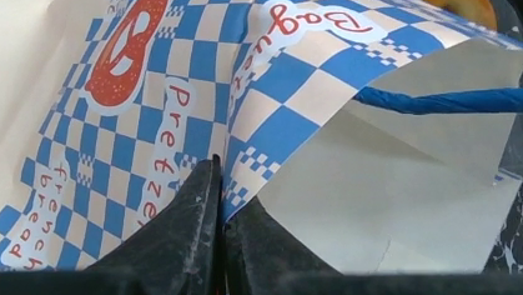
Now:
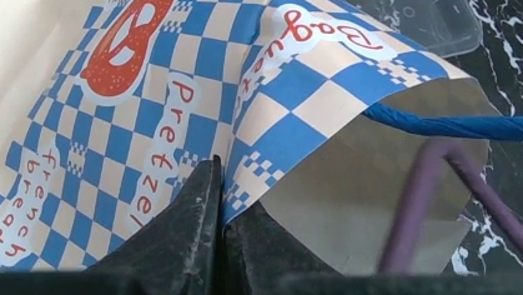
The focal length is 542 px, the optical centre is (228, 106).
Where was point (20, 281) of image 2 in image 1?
on the gripper
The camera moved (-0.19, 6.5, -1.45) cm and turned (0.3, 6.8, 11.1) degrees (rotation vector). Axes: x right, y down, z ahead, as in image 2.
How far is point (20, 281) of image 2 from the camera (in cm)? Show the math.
Match in image 1: it moves with the camera, so can't triangulate
Estimated depth ≈ 3.5 cm
